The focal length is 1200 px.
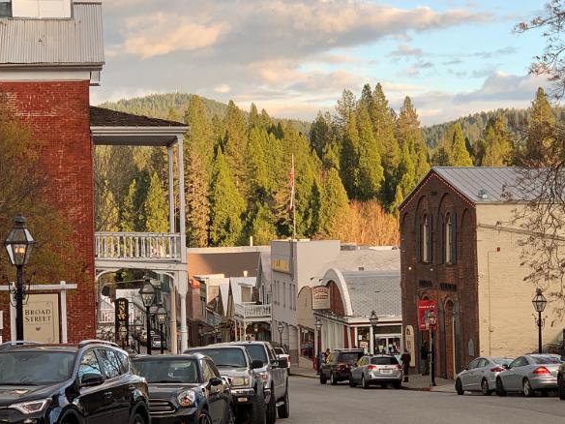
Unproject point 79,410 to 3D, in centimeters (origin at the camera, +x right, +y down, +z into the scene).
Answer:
(-241, 236, 1432)

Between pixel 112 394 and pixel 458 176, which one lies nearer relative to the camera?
pixel 112 394

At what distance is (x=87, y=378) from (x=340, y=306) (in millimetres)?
56631

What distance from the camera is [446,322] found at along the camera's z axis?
2191 inches

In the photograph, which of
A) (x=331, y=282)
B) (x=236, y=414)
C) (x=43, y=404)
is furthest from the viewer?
(x=331, y=282)

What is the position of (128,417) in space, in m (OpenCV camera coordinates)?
(-2.02, 2.69, 15.79)

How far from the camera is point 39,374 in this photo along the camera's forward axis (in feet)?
48.0

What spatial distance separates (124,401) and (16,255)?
6121 mm

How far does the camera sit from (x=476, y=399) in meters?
33.7

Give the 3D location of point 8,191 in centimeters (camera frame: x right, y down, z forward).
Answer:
(-653, -50, 2874)

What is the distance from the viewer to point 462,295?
53.0 m

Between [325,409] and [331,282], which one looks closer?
[325,409]

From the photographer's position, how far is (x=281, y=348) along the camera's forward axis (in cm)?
6781

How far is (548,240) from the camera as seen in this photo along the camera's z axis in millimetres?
49939

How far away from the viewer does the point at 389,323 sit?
68654mm

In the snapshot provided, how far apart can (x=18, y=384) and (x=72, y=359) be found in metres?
0.76

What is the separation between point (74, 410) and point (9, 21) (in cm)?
2585

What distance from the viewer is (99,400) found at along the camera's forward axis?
1493 cm

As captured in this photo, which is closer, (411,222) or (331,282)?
(411,222)

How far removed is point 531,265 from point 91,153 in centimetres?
1383

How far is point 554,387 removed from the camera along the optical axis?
1354 inches

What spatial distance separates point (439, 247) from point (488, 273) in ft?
18.7

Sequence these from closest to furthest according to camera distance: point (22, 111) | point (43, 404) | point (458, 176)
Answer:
point (43, 404) < point (22, 111) < point (458, 176)
